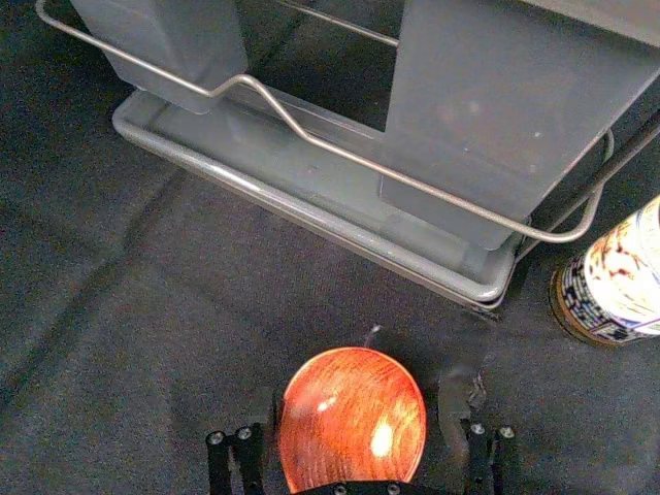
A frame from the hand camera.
1. the depth at the round bowl at (354,423)?
~167 mm
2. i need the depth for the spot at (64,318)
~207 mm
3. So how far away from us is the spot at (246,62) in this picture?
~204 mm
4. How far off is the spot at (295,442) from whoever took this picture?
~167 mm
5. What is the distance between the camera and the spot at (340,302)?
~208 mm
6. The spot at (295,442) and the round bowl at (354,423): distance?
~26 mm
7. Is the spot at (336,292) less than 400 mm away from where the picture was taken? Return a boolean.
true
